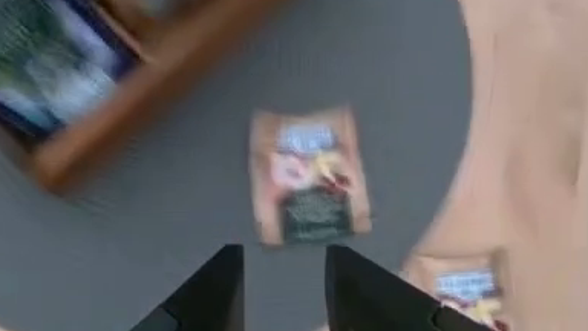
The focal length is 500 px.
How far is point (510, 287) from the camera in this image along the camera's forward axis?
0.304 m

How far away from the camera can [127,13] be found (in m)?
0.270

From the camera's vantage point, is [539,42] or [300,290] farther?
[539,42]

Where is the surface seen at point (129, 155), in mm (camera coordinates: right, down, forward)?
(-97, -6, 283)

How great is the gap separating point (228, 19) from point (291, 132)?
0.074 metres

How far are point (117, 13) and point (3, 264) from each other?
151 mm

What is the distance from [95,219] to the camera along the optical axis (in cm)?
27.0

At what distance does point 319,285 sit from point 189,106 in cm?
13.1

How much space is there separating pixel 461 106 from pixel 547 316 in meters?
0.136

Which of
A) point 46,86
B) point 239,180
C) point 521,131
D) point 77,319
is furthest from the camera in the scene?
point 521,131

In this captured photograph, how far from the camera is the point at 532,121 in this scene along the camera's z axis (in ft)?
1.106

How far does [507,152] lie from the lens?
1.076 feet

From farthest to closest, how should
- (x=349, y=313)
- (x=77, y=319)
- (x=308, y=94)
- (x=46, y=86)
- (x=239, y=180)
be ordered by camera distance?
1. (x=308, y=94)
2. (x=239, y=180)
3. (x=77, y=319)
4. (x=46, y=86)
5. (x=349, y=313)

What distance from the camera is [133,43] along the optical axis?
0.248m

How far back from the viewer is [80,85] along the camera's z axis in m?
0.233

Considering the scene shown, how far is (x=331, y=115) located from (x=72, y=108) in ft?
0.492

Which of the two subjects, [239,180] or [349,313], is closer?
[349,313]

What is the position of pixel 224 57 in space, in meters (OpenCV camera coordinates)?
(-0.044, -0.067, 0.308)

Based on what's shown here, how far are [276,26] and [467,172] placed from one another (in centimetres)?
15.1

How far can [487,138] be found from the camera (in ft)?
1.076

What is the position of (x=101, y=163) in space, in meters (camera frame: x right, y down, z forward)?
(-0.110, -0.001, 0.272)

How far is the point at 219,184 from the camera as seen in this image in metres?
0.288

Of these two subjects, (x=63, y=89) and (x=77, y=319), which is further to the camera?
(x=77, y=319)
